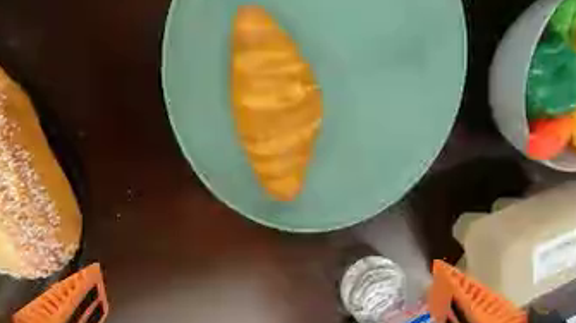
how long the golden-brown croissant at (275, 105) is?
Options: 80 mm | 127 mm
127 mm

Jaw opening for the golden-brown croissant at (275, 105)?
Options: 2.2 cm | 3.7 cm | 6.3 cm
6.3 cm

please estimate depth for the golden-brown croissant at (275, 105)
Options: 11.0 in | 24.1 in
11.0 in

